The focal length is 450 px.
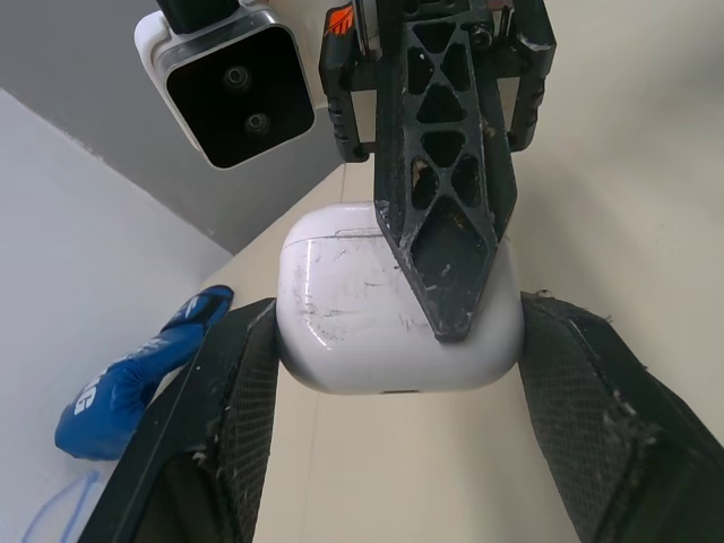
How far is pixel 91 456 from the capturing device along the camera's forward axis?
483mm

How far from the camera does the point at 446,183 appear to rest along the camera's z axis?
8.5 centimetres

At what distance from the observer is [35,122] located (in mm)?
720

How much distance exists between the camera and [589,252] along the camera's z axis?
252mm

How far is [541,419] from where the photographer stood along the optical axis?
8.2 centimetres

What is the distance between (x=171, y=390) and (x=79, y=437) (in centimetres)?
51.1

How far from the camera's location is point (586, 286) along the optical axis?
0.24 meters

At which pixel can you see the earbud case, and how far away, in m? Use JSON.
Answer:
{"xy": [341, 307], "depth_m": 0.088}

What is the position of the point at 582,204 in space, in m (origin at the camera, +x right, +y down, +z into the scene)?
(0.137, -0.043, 0.276)

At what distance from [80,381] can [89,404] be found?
15.9 centimetres

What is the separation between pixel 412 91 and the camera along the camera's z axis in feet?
0.31

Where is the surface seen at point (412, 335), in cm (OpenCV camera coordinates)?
(0.9, 1.2, 8.5)

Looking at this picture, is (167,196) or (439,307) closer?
(439,307)

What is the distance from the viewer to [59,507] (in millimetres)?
481

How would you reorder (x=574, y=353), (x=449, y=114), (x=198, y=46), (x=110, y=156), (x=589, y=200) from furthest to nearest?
(x=110, y=156) → (x=589, y=200) → (x=198, y=46) → (x=449, y=114) → (x=574, y=353)

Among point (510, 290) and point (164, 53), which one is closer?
point (510, 290)

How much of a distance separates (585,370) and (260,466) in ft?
0.18

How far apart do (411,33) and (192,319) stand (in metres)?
0.57
